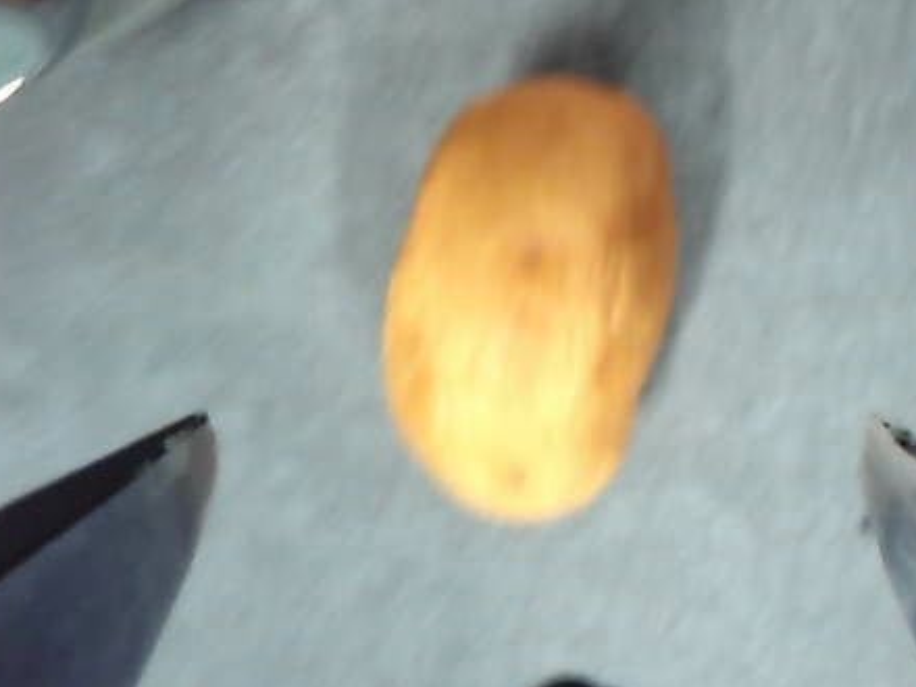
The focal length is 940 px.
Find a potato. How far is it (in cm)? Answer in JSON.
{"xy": [533, 271], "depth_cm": 17.9}
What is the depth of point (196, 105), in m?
0.248
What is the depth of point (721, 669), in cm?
23.8
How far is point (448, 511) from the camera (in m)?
0.248
